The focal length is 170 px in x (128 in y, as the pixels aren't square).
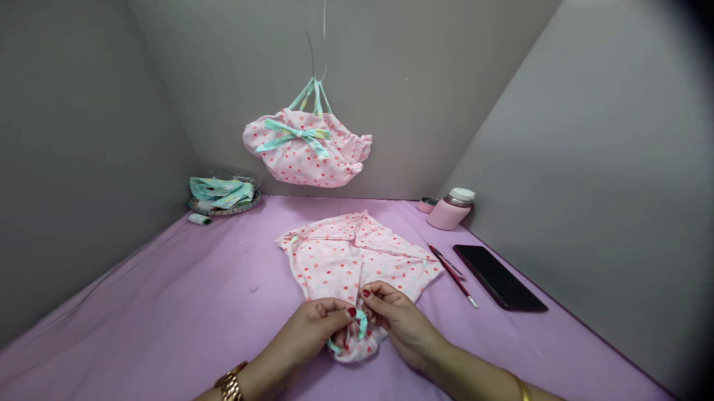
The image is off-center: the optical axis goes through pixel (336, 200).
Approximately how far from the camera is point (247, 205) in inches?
18.56

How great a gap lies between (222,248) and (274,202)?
240 mm

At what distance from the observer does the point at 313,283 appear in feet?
1.009

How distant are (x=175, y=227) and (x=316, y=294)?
395mm

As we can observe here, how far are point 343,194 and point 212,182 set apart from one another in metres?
0.397

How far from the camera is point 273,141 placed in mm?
355

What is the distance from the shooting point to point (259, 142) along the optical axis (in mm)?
384

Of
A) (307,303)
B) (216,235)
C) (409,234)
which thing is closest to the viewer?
(307,303)

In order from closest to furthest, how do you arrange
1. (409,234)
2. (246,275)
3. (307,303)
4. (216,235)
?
(307,303) → (246,275) → (216,235) → (409,234)

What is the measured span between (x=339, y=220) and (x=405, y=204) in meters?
0.292

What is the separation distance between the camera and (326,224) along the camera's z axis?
1.508 feet

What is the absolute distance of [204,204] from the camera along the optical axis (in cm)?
47.4

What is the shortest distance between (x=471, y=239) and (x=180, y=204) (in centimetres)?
79.0

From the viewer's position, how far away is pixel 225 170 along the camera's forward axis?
20.87 inches

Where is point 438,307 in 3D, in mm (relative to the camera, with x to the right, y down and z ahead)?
(169, 235, 287)

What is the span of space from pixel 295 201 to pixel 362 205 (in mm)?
228

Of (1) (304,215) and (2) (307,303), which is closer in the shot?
(2) (307,303)

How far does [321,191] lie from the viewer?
2.025 feet

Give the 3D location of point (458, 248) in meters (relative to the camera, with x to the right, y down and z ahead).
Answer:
(0.300, 0.155, 0.424)

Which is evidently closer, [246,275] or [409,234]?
[246,275]

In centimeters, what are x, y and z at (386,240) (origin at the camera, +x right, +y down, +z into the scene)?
(12.2, 12.8, 42.1)

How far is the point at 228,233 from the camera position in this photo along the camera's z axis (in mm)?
411
